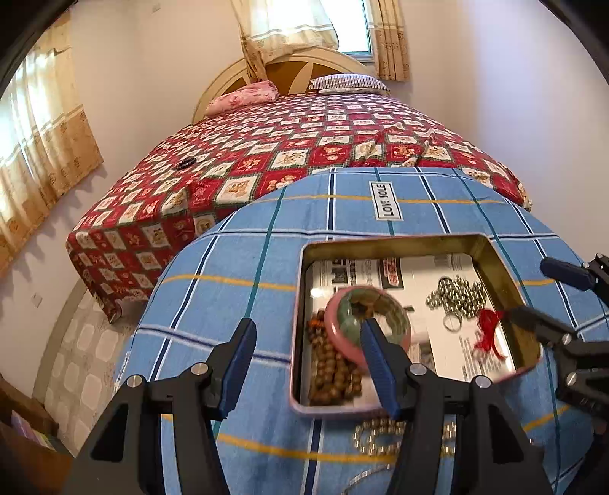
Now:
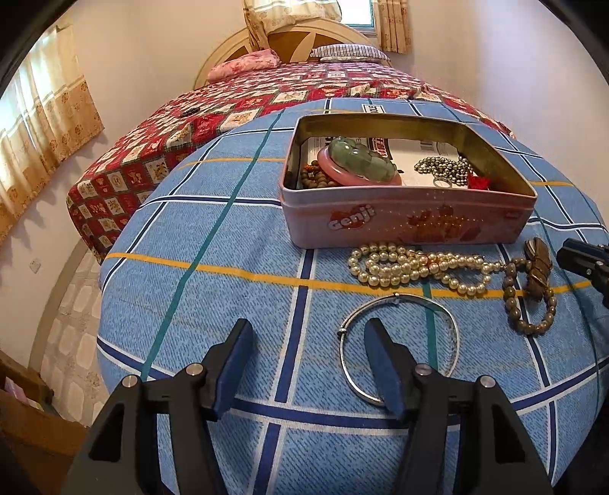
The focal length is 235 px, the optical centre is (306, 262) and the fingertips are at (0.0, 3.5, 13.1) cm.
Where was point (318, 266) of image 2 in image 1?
[326, 438]
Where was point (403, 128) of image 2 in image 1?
[418, 247]
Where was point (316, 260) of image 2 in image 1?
[324, 432]
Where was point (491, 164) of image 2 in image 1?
[505, 288]
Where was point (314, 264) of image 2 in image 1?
[322, 436]
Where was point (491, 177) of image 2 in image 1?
[503, 305]
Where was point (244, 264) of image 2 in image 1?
[261, 438]
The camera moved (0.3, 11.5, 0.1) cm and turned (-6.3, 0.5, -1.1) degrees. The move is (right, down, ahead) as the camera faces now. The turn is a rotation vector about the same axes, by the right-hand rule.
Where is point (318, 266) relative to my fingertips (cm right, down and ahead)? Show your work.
Match in image 1: (326, 438)
Lens distortion: too large to triangulate
Depth by eye ≈ 15.1 cm
Right of the camera = (x - centre x) × depth / focal length = (318 - 306) × 15.1 / 235 = 0.8 cm
Down from the camera = (y - centre y) × depth / focal length = (266 - 262) × 15.1 / 235 = 0.3 cm
From the fingertips = (right, down, depth) - fingertips = (0.8, 0.3, 15.1) - (0.0, 3.5, 13.1) = (0.8, -3.2, 2.0) cm
Is that point where the fingertips would close? no
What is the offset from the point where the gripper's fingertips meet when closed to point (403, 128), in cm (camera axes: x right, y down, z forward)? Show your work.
Match in image 1: (418, 247)
Lens distortion: too large to triangulate
Depth by eye ≈ 21.8 cm
Right of the camera ≈ 11.0 cm
Down from the camera ≈ -15.2 cm
From the fingertips = (right, down, depth) - fingertips = (11.0, -15.2, 21.8) - (0.0, 3.5, 13.1) = (11.0, -18.7, 8.7) cm
Is that point where the fingertips would close? no
